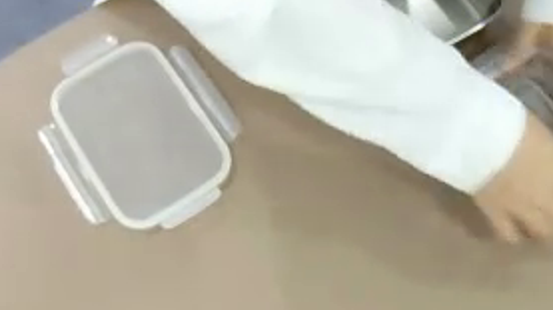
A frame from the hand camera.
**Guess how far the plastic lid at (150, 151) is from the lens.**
approximately 69.3 cm

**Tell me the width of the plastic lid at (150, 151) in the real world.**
approximately 13.6 cm

